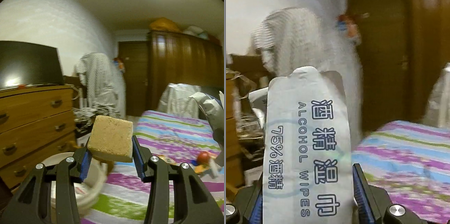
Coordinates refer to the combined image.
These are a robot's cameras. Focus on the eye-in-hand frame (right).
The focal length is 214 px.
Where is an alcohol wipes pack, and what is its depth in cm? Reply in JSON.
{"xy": [307, 163], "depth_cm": 9.7}
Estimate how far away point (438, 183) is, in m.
0.518
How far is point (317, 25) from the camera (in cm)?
148.8
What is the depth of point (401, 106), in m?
2.406
